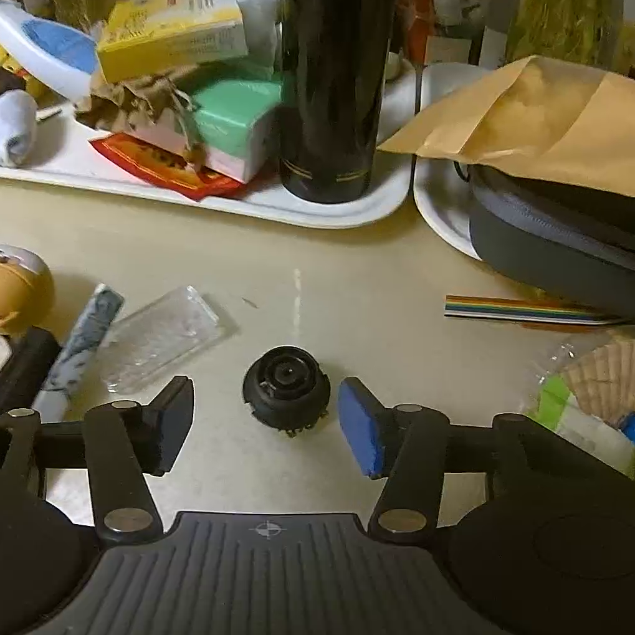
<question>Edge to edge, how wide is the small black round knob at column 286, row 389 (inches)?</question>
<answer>1.5 inches.</answer>
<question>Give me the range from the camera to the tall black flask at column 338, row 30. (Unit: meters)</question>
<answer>0.223 meters.</answer>
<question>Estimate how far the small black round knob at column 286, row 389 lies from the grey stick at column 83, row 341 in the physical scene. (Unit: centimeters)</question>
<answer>10.2 centimeters.</answer>
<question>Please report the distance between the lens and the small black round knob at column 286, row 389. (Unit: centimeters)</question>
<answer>20.0 centimeters.</answer>
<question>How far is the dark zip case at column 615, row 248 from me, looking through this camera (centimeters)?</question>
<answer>18.1 centimeters.</answer>
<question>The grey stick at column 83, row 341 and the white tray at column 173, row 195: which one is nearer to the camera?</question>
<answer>The grey stick.</answer>
